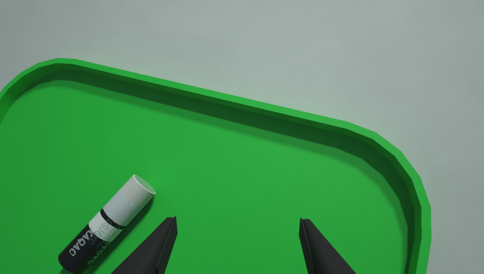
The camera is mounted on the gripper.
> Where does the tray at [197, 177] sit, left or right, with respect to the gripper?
Left.
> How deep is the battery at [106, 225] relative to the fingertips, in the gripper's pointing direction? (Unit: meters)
Approximately 0.021 meters.
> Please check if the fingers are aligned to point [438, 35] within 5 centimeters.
No.
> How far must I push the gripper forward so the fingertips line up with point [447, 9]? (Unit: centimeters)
Approximately 8.3 centimeters.
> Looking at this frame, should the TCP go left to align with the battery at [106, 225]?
Yes.
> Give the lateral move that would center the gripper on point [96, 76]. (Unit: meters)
0.089 meters to the left.
